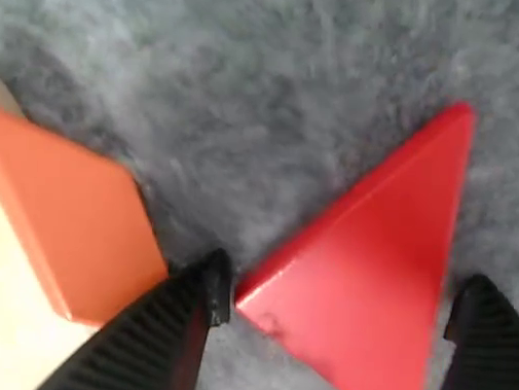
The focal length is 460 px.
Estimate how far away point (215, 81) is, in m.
0.10
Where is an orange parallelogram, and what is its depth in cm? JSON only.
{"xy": [61, 219], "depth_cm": 9.6}
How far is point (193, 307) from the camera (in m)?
0.10
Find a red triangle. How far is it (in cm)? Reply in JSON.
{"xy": [364, 286], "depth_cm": 11.6}
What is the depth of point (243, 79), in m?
0.10
